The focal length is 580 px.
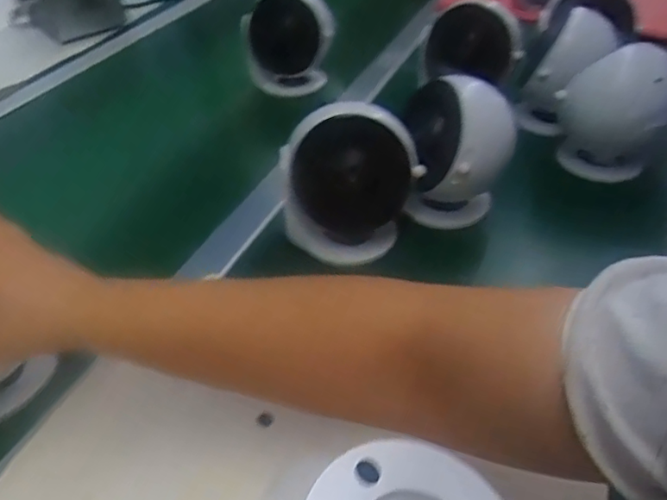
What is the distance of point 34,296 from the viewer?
1.091ft

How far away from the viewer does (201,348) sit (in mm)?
321

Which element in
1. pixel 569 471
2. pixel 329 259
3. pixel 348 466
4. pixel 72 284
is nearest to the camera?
pixel 348 466

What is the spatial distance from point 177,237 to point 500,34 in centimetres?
118.3

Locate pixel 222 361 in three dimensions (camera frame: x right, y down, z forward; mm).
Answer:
(-61, 61, 319)

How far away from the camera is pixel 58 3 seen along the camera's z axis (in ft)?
3.223

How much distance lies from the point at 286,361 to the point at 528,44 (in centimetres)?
47.3

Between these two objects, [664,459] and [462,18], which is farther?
[462,18]

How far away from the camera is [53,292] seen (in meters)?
0.335

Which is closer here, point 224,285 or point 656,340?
point 656,340

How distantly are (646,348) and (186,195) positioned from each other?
4.822ft

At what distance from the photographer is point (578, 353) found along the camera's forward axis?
240mm

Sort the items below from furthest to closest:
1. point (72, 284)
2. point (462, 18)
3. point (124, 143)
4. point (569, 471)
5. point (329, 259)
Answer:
point (124, 143)
point (462, 18)
point (329, 259)
point (72, 284)
point (569, 471)

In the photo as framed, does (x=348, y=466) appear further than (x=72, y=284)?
No

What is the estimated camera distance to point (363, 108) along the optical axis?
0.467 metres

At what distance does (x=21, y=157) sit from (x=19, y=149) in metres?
0.018

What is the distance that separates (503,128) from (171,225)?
4.090ft

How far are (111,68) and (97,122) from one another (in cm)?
12.8

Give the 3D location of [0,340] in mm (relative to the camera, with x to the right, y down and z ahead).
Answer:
(-187, 51, 331)

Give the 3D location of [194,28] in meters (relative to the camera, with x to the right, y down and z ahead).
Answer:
(-0.360, -0.574, 1.527)

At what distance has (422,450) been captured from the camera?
23.1 centimetres

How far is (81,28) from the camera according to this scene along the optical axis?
101.3 centimetres

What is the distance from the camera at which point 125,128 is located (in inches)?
55.11
